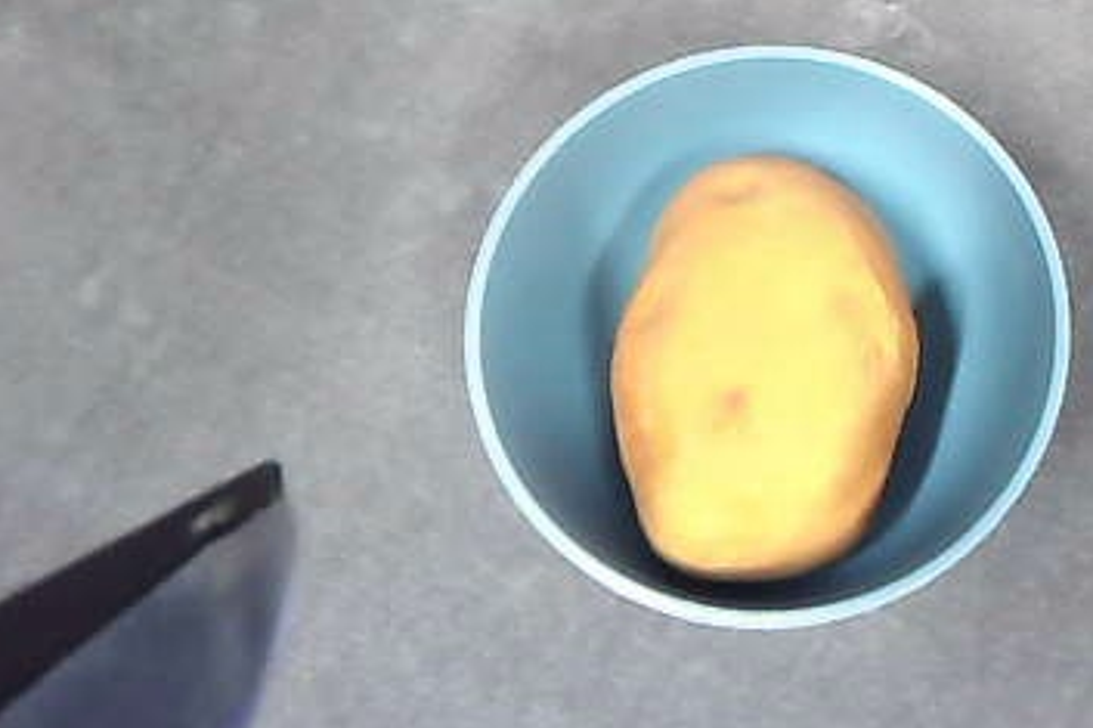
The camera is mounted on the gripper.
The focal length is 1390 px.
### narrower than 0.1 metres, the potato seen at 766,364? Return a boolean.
true

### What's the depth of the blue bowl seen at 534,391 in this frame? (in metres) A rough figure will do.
Approximately 0.30 metres.

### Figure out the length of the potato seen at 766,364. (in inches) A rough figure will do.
It's about 3 inches long.

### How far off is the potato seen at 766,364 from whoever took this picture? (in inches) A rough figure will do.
That's 11 inches.

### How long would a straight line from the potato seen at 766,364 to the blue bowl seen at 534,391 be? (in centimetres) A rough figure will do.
Approximately 5 centimetres.

